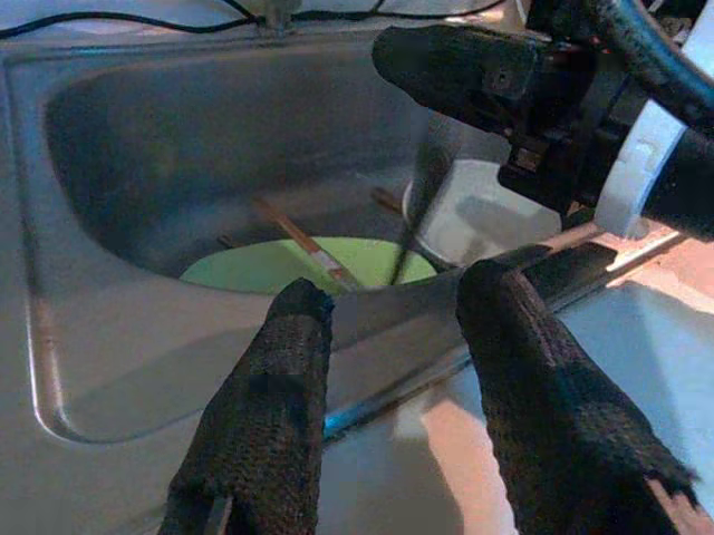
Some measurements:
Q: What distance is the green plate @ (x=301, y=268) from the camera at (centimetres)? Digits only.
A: 39.7
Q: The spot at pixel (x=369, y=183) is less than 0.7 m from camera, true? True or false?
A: true
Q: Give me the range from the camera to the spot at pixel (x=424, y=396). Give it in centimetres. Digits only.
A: 12.2
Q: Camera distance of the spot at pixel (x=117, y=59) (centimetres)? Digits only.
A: 35.4
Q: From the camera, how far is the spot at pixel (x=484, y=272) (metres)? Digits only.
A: 0.094
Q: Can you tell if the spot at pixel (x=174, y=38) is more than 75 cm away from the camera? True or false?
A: false
